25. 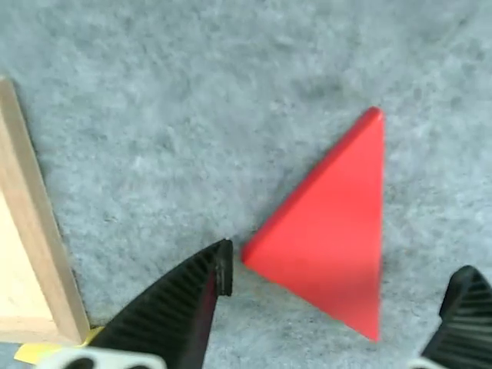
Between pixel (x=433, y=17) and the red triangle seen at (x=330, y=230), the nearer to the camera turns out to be pixel (x=433, y=17).
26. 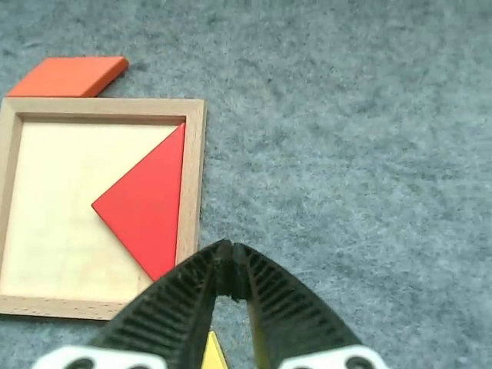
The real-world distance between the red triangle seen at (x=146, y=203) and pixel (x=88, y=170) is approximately 4.4 centimeters.
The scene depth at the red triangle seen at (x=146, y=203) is 18.7 centimeters.
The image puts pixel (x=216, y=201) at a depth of 19.4 centimeters.
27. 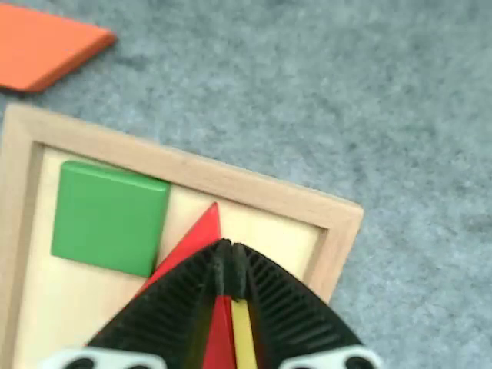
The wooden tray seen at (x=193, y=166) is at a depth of 11.5 centimeters.
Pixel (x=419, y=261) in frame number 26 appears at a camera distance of 18.0 centimeters.
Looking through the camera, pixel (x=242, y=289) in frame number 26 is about 11.4 centimeters away.
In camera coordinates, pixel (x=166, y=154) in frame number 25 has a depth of 11.7 centimeters.
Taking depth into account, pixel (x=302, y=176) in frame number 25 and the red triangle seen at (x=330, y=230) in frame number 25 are 2.2 centimeters apart.
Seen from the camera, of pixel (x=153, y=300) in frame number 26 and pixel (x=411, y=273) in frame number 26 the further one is pixel (x=411, y=273) in frame number 26.
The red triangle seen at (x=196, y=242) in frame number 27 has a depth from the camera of 12.4 centimeters.
